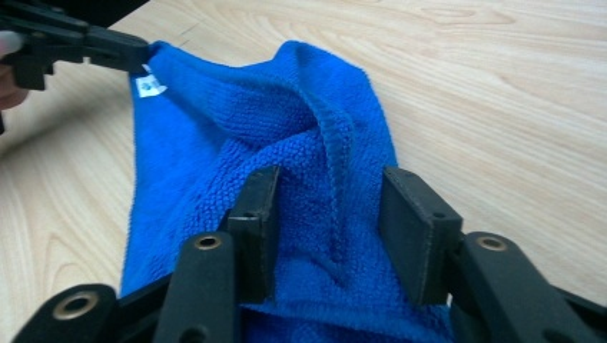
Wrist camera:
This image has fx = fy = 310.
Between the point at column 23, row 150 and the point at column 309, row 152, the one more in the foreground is the point at column 309, row 152.
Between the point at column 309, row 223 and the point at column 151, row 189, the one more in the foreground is the point at column 309, row 223.
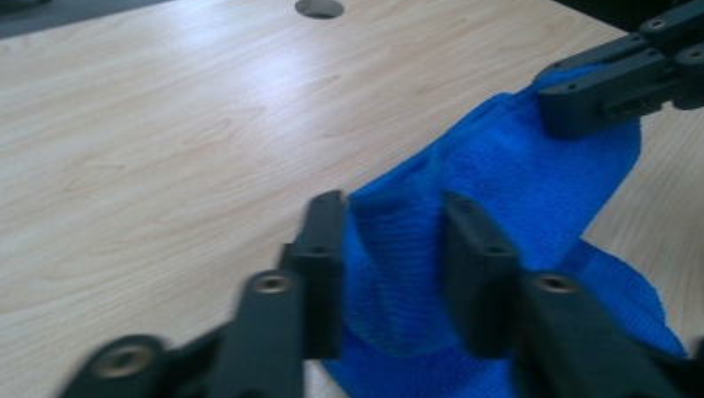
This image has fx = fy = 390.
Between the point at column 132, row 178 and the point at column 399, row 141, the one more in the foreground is the point at column 132, row 178.
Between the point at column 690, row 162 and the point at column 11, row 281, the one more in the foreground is the point at column 11, row 281.
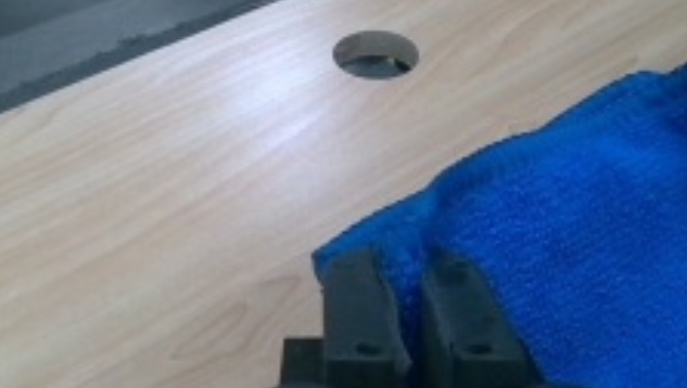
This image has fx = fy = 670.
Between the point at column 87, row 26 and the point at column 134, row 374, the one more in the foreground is the point at column 134, row 374.
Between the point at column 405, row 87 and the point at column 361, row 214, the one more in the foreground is the point at column 361, row 214.
